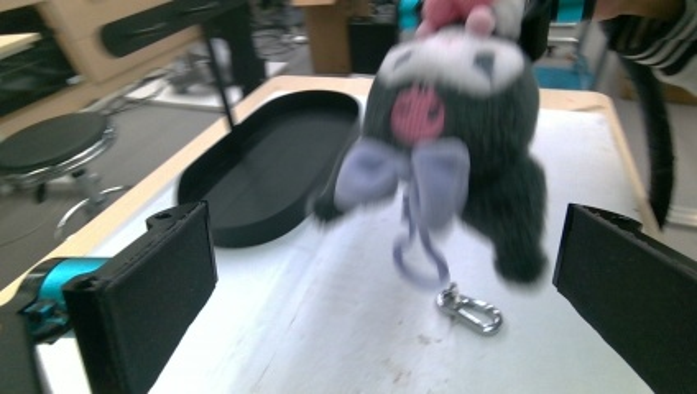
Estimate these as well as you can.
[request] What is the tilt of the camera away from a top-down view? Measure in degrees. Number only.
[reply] 50
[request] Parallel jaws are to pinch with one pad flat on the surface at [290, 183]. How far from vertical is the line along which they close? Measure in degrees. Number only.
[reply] 0
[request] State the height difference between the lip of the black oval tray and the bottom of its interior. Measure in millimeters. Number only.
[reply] 29
